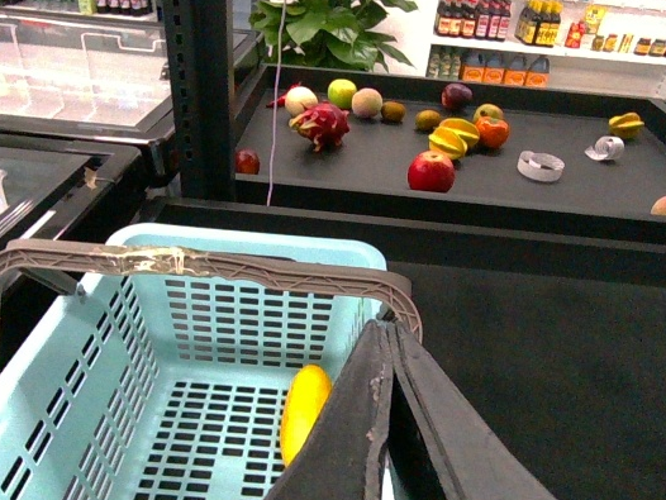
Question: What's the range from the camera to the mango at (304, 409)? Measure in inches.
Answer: The camera sees the mango at (304, 409) at a depth of 20.6 inches.

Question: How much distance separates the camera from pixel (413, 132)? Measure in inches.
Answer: The estimated depth of pixel (413, 132) from the camera is 53.6 inches.

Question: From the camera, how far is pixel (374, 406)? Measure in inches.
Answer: The distance between the camera and pixel (374, 406) comes out to 2.9 inches.

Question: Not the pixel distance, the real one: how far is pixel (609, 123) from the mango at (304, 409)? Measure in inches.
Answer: Straight-line distance, pixel (609, 123) to the mango at (304, 409): 51.8 inches.

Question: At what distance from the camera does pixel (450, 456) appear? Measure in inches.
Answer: Seen from the camera, pixel (450, 456) lies at a depth of 2.5 inches.

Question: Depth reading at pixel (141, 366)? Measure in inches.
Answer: The distance from the camera to pixel (141, 366) is 21.9 inches.

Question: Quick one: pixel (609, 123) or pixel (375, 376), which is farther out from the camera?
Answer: Comparing pixel (375, 376) with pixel (609, 123), the object at greater depth is pixel (609, 123).

